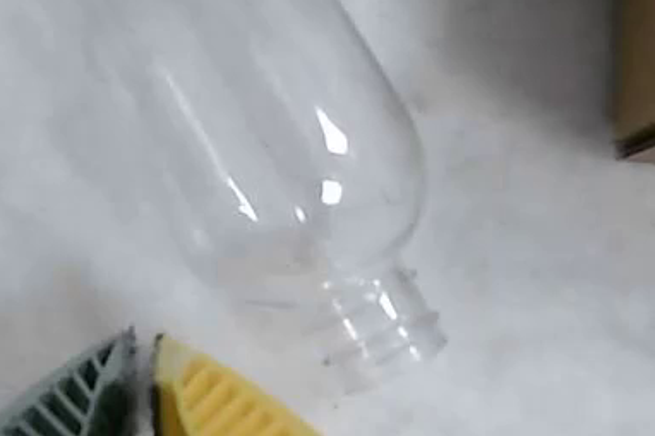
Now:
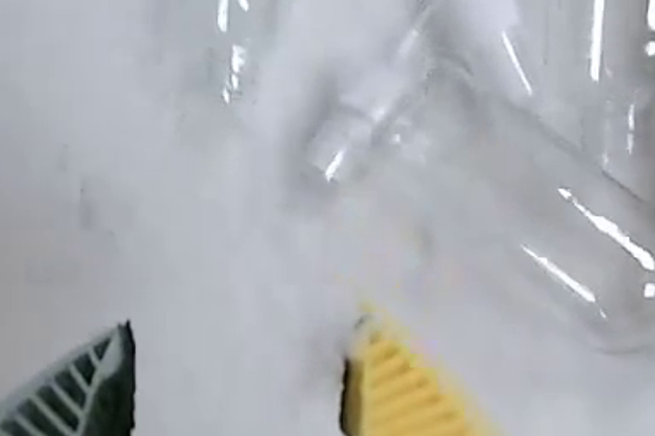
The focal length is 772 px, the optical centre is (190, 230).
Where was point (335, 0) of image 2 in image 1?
out of view
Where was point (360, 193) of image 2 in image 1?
out of view
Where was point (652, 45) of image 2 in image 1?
out of view
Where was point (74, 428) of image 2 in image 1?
on the gripper
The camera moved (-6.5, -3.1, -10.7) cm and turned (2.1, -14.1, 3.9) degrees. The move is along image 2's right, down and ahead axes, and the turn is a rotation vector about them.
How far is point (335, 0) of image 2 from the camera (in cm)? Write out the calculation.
Match in image 1: out of view, so can't triangulate
Depth by eye ≈ 28.8 cm
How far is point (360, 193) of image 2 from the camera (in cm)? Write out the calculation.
Match in image 1: out of view, so can't triangulate
Depth by eye ≈ 26.9 cm
